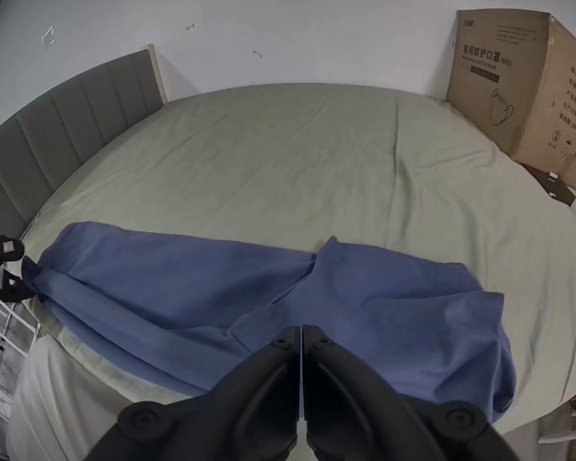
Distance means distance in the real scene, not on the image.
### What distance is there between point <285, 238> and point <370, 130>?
367 millimetres

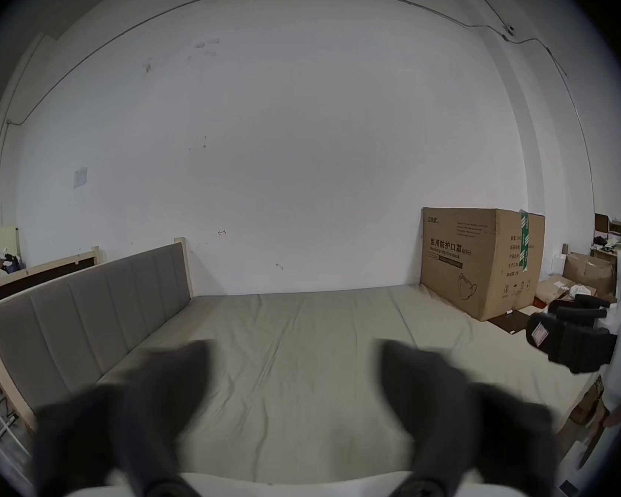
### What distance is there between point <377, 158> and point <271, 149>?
626 millimetres

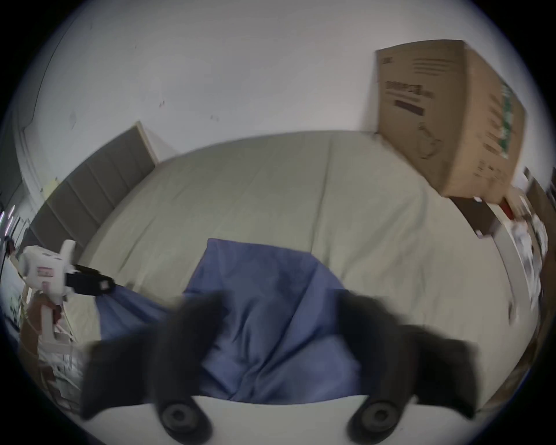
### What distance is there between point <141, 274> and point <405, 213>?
665 millimetres

